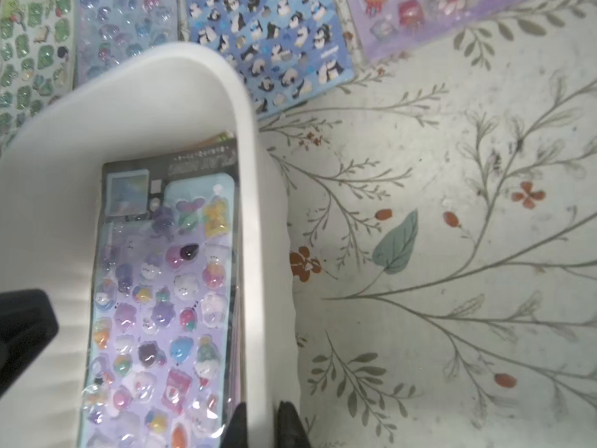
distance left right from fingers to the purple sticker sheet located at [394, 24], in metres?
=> Something like 0.070 metres right.
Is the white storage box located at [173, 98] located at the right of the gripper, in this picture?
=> No
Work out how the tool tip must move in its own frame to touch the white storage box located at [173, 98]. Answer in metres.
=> Move the gripper 0.042 metres left, 0.088 metres up and 0.079 metres forward.
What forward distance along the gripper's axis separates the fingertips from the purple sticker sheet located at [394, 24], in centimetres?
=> About 13.8 centimetres, forward only.
